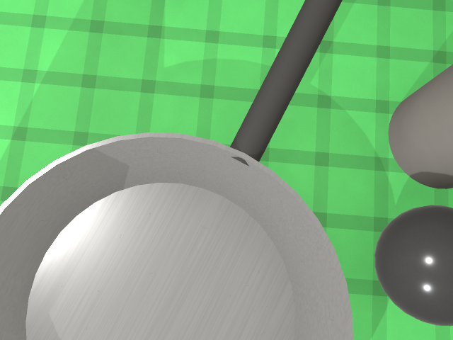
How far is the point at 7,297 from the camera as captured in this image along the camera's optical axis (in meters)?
0.263

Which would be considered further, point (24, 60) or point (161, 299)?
point (24, 60)

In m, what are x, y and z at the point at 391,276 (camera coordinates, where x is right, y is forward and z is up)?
(0.100, 0.243, -0.065)

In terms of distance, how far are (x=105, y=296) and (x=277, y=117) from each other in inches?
6.71

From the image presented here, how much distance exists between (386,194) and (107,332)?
0.223 meters

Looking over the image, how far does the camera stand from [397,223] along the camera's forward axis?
25.3 cm

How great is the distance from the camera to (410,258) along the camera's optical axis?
23.2 centimetres

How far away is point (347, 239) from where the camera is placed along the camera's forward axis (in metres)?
0.294

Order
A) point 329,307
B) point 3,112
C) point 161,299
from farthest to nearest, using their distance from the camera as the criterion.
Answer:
1. point 3,112
2. point 161,299
3. point 329,307

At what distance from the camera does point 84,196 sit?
280 mm

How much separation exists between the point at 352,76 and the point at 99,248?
0.761 ft

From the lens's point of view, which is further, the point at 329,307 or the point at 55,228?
the point at 55,228

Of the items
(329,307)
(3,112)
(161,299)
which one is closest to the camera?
(329,307)

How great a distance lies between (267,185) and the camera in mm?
261

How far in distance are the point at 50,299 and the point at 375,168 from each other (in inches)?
9.97

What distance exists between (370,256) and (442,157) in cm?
8.8

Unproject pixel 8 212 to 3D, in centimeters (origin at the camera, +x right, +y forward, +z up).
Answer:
(-13.6, 24.9, -2.6)

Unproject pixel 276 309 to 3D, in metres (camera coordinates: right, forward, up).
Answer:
(0.035, 0.280, -0.098)

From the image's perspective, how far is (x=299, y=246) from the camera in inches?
10.56

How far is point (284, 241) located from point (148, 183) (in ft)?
0.348

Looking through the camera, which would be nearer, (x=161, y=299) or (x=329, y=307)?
(x=329, y=307)

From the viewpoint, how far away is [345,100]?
31.2 cm

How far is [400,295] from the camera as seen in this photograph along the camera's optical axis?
0.240m
